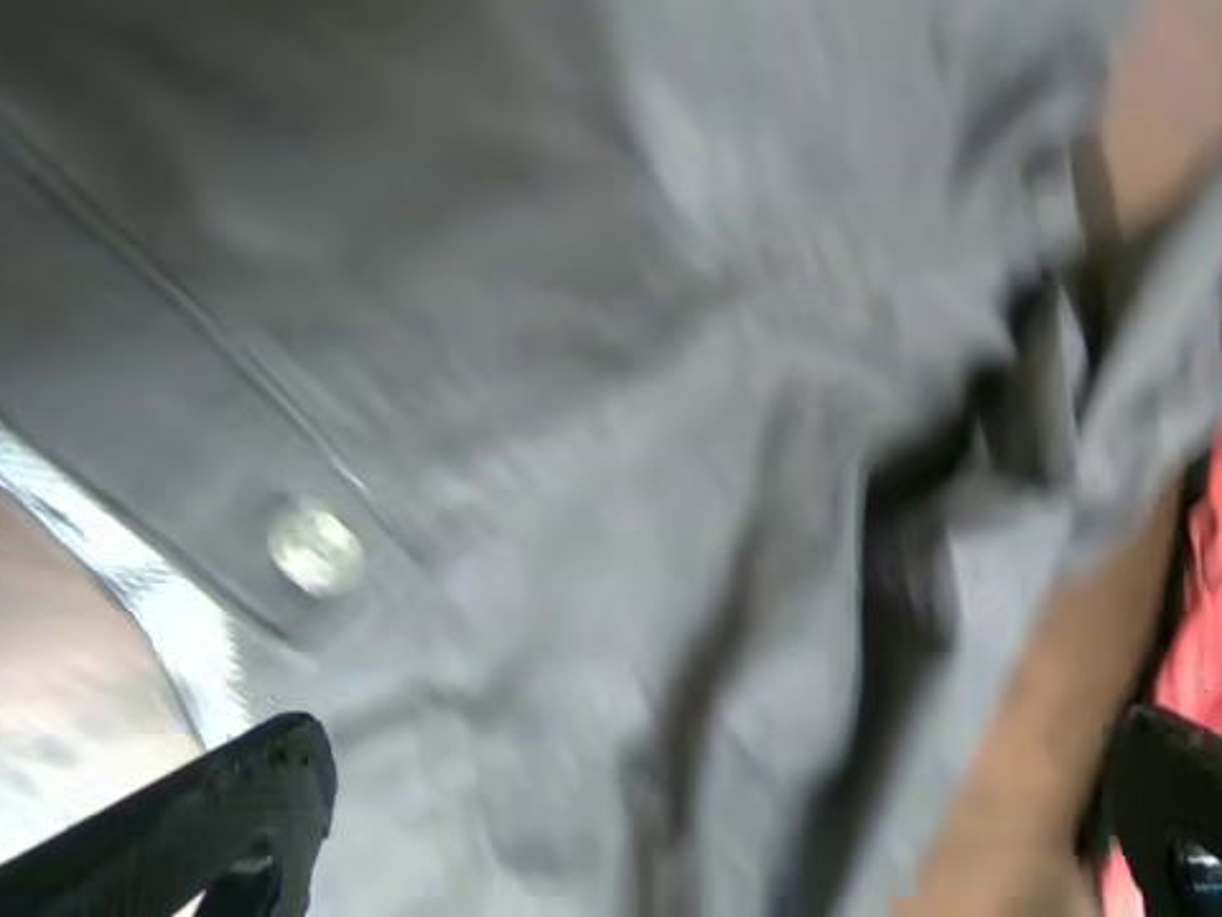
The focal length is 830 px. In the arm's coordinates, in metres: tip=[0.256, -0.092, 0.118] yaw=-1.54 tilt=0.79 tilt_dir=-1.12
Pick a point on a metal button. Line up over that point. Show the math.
Metal button: pixel (314, 546)
Spot straight below the gripper: (333, 531)
Error right in the picture ≈ -0.005 m
Error up in the picture ≈ -0.003 m
Picture right, in the arm's axes = (cos(yaw), sin(yaw)) = (cos(-1.54), sin(-1.54)) = (0.031, -1.000)
Picture up, in the arm's axes = (-sin(yaw), cos(yaw)) = (1.000, 0.031)
Move = error right × picture right + error up × picture up = -0.005 × (0.031, -1.000) + (-0.003) × (1.000, 0.031) = (-0.003, 0.005) m
Target = tip + move = (0.256, -0.092) + (-0.003, 0.005) = (0.253, -0.087) m
Length of the move = √((-0.003)² + 0.005²) = 0.006 m
Lined up before moving (within 0.02 m)? 0.006 < 0.02, so yes
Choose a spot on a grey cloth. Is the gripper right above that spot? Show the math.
Grey cloth: pixel (668, 383)
Spot straight below the gripper: (333, 531)
Error right in the picture ≈ 0.098 m
Error up in the picture ≈ 0.031 m
Picture right, in the arm's axes = (cos(yaw), sin(yaw)) = (cos(-1.54), sin(-1.54)) = (0.031, -1.000)
Picture up, in the arm's axes = (-sin(yaw), cos(yaw)) = (1.000, 0.031)
Move = error right × picture right + error up × picture up = 0.098 × (0.031, -1.000) + 0.031 × (1.000, 0.031) = (0.034, -0.097) m
Target = tip + move = (0.256, -0.092) + (0.034, -0.097) = (0.290, -0.189) m
Length of the move = √(0.034² + (-0.097)²) = 0.103 m
Lined up (within 0.02 m)? 0.103 ≥ 0.02, so no
